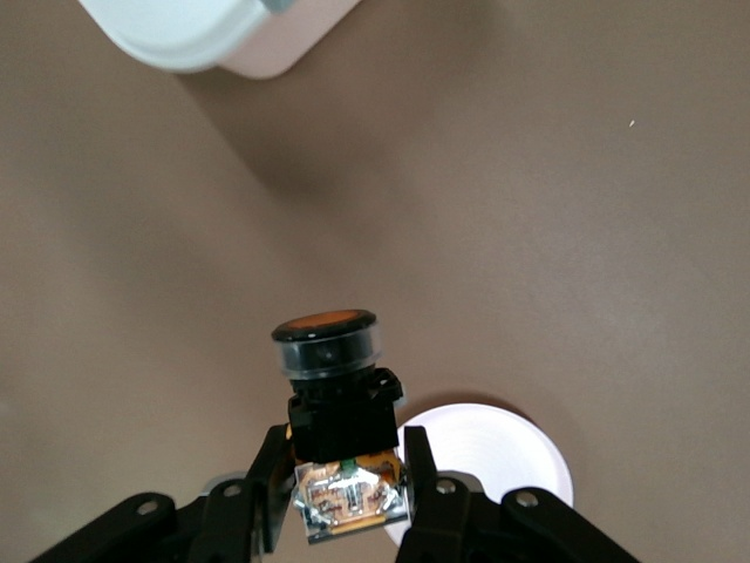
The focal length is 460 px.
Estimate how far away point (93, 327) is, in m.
0.481
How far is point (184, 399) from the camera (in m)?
0.478
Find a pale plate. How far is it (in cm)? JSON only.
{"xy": [497, 458], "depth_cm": 42.5}
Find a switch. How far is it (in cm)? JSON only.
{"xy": [334, 381], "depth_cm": 13.3}
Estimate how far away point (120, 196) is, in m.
0.450
